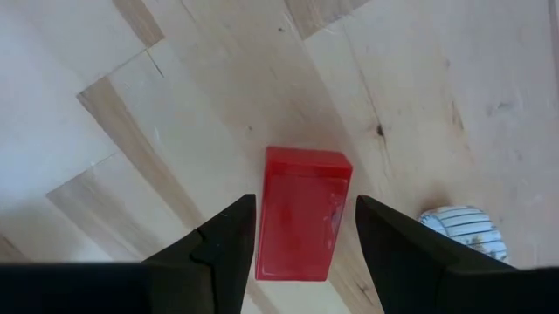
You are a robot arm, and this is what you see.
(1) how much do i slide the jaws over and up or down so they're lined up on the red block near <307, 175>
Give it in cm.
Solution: right by 0.0 cm, up by 1.0 cm
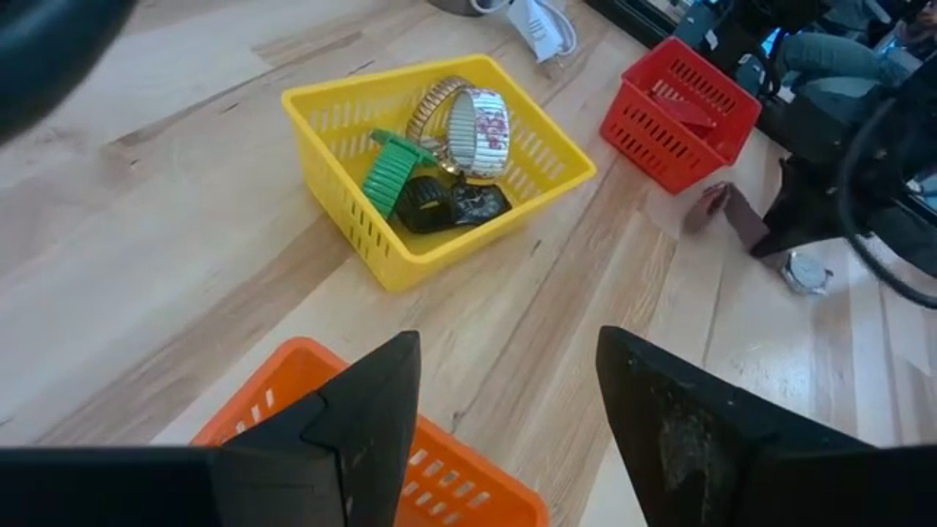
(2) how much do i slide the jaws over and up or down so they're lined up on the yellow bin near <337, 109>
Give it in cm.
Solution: left by 8.4 cm, up by 4.9 cm
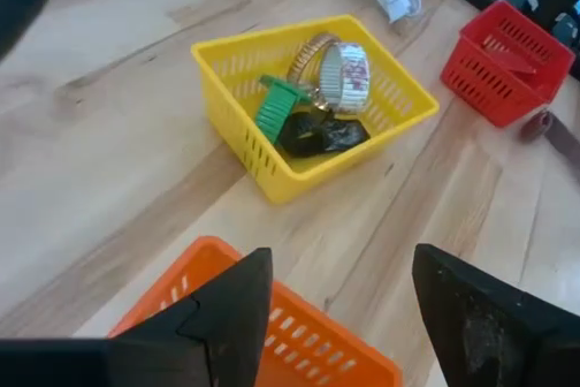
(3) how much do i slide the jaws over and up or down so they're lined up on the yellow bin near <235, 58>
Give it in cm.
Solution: left by 6.4 cm, up by 5.9 cm
